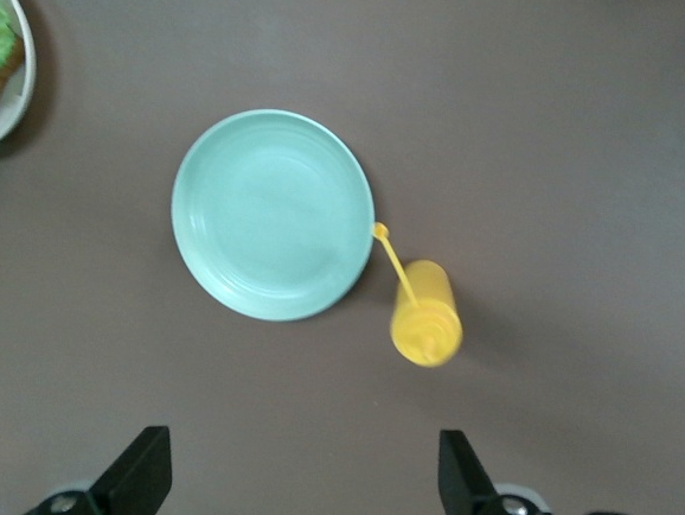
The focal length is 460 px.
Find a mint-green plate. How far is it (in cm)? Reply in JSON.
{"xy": [274, 215], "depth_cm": 45.4}
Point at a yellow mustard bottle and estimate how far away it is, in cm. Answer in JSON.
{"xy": [426, 324], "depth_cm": 30.6}
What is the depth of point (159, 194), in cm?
47.5
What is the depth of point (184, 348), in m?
0.510
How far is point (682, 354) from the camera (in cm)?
42.4
